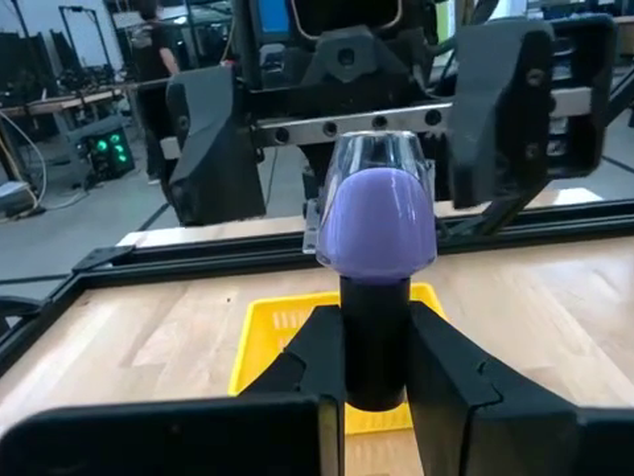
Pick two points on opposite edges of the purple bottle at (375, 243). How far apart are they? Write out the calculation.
Actual size ≈ 5.8 cm
Edge pixels: (368, 133), (386, 409)
Size in pixels = √((386 − 368)² + (409 − 133)²) = 277 px
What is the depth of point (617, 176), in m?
2.990
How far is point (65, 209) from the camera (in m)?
3.631
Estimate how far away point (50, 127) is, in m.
4.138
